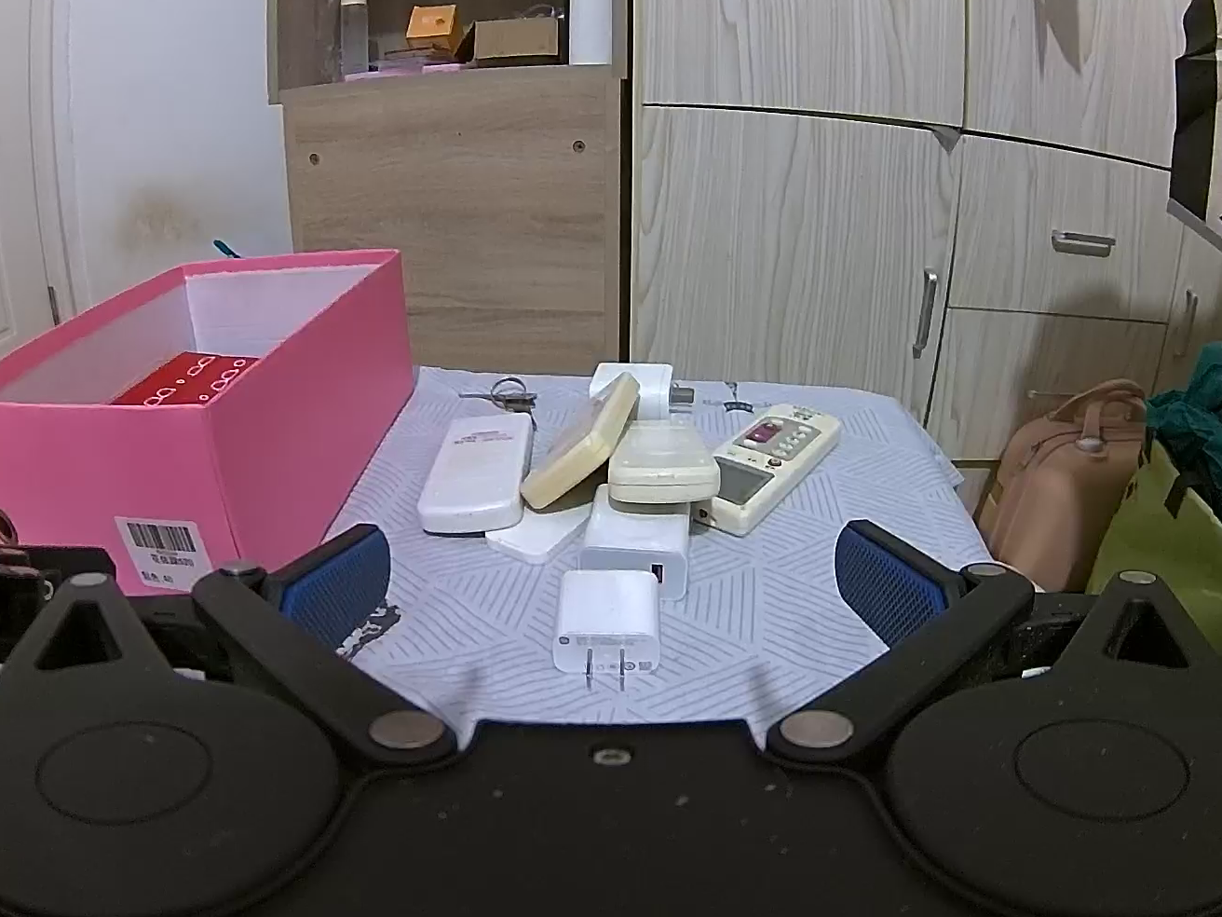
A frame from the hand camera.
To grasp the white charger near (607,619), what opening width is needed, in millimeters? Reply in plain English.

The breadth of the white charger near (607,619) is about 39 millimeters.

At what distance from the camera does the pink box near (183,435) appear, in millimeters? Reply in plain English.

The camera sees the pink box near (183,435) at a depth of 227 millimeters.

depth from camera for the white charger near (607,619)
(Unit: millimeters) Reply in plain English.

In camera coordinates, the white charger near (607,619) has a depth of 251 millimeters.

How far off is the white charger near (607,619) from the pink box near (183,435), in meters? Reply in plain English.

The real-world distance between the pink box near (183,435) and the white charger near (607,619) is approximately 0.178 meters.

